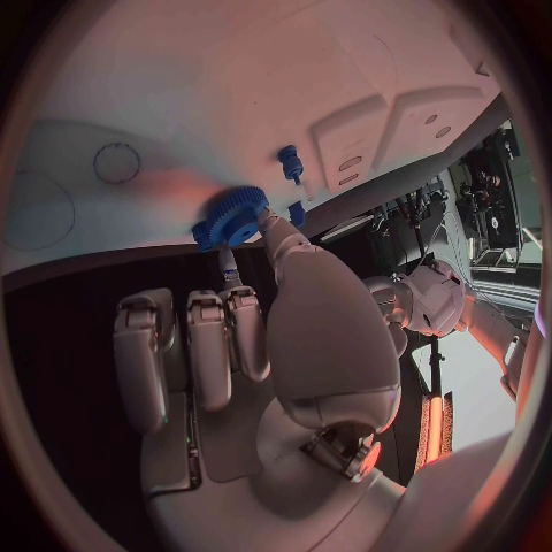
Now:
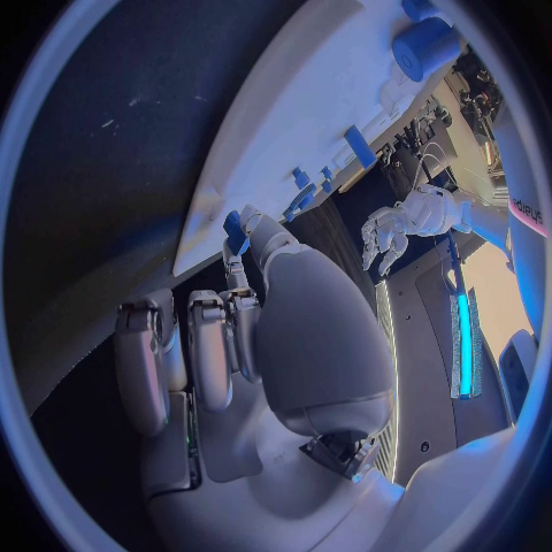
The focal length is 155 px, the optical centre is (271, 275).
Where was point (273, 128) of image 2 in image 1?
out of view
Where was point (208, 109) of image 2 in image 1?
out of view
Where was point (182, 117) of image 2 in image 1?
out of view
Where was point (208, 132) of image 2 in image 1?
out of view
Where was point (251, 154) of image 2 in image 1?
out of view
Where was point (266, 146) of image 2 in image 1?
out of view
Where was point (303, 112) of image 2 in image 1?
out of view
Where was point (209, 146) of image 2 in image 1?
out of view
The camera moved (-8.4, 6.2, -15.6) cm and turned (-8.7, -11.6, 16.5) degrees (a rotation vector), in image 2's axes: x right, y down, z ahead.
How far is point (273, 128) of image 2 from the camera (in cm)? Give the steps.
In image 1: out of view, so can't triangulate
Depth by eye ≈ 6.3 cm
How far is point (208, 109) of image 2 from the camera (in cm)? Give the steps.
In image 1: out of view, so can't triangulate
Depth by eye ≈ 5.4 cm
